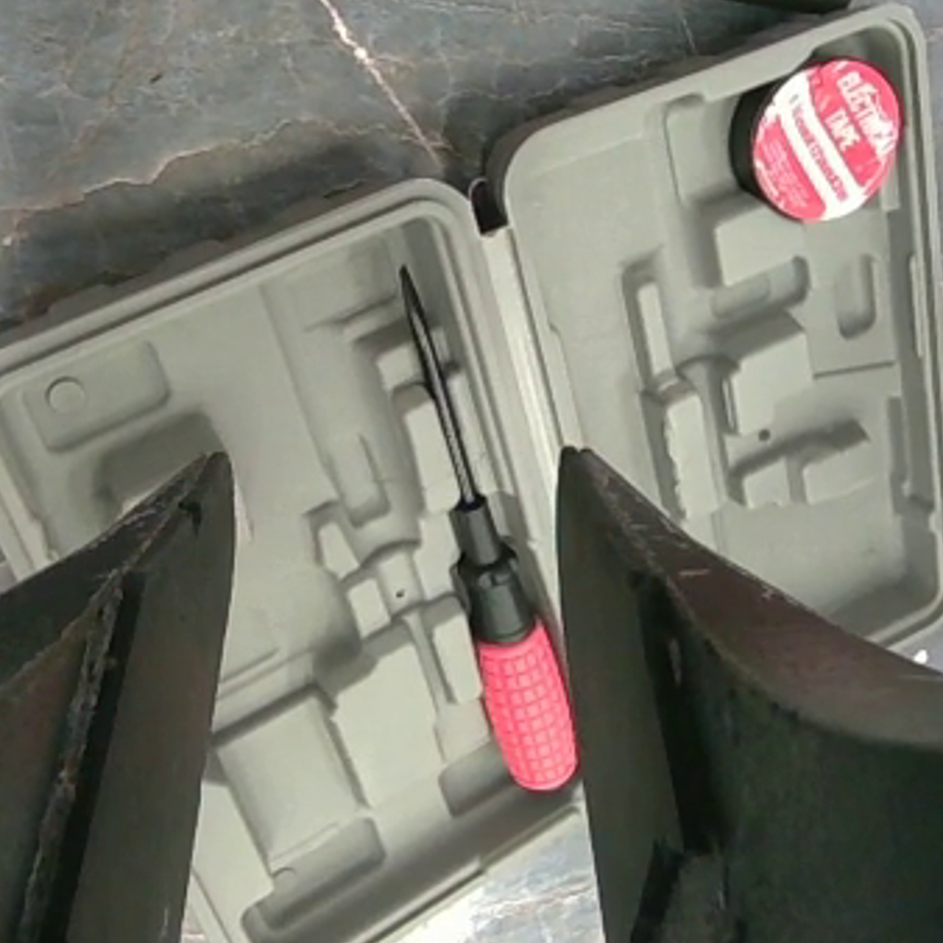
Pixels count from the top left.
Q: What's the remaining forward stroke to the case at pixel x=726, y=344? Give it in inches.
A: Around 4.6 inches
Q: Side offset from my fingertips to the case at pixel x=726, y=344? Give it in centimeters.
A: Right: 9.2 centimeters
